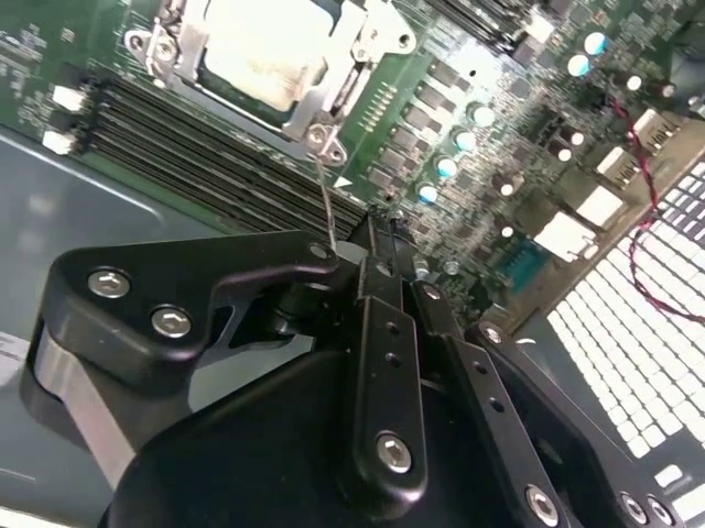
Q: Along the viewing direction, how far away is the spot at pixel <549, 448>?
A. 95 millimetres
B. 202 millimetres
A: A
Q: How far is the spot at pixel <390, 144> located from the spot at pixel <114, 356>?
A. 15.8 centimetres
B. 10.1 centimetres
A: A
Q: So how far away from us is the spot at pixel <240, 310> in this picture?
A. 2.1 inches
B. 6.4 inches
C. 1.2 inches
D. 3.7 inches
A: D
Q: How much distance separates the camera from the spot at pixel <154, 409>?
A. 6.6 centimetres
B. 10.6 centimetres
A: A
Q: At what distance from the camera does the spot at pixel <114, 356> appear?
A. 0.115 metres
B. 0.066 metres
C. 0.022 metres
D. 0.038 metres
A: B
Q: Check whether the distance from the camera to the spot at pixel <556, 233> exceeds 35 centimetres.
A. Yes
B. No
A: B
